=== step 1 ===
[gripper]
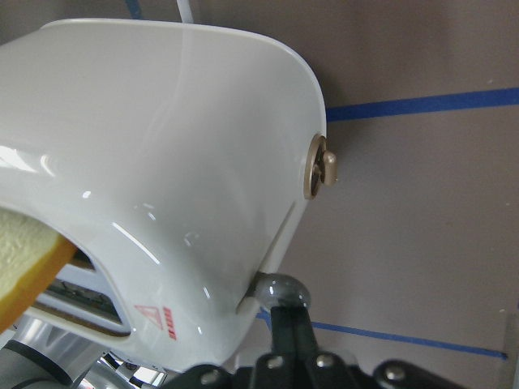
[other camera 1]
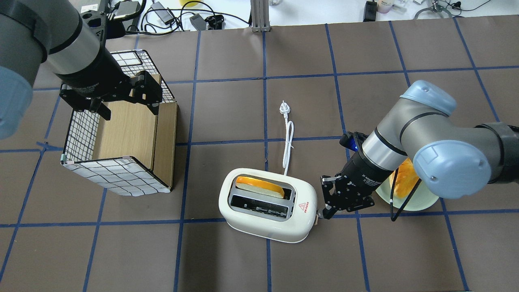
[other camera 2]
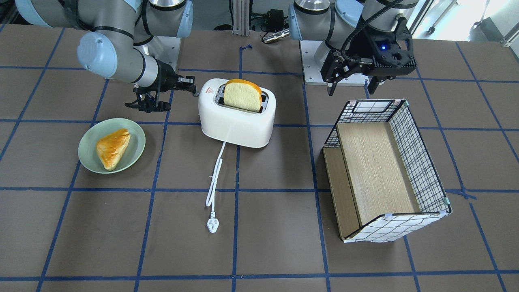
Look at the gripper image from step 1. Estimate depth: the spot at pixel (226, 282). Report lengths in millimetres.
147 millimetres
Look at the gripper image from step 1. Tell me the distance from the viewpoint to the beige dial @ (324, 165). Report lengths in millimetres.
211 millimetres
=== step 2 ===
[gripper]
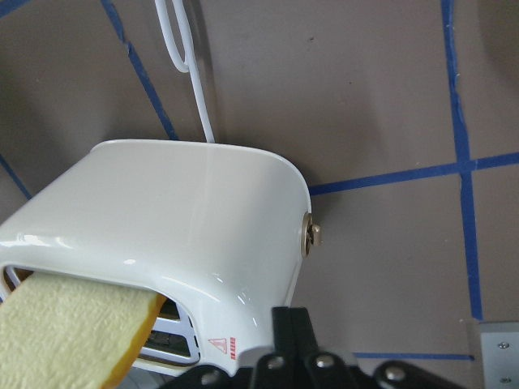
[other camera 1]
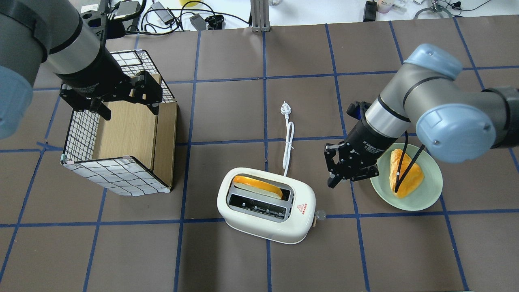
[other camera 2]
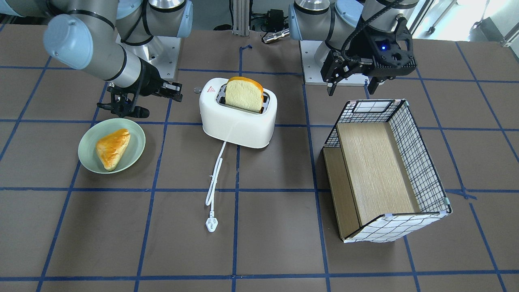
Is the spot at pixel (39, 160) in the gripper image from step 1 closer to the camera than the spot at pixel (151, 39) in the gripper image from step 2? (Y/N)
Y
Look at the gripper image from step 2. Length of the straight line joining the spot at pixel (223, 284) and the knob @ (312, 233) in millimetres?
111 millimetres
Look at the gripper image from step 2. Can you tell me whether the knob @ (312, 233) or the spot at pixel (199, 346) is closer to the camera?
the spot at pixel (199, 346)
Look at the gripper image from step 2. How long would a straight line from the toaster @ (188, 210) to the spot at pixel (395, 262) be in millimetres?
223 millimetres
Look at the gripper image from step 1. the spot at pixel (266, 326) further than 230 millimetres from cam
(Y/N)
Y
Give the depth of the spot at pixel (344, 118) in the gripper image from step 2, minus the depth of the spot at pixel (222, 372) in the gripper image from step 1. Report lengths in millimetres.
196 millimetres
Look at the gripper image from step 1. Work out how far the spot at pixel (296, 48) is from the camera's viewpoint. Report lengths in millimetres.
232 millimetres
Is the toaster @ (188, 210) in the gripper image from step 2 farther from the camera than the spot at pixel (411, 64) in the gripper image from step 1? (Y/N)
Y
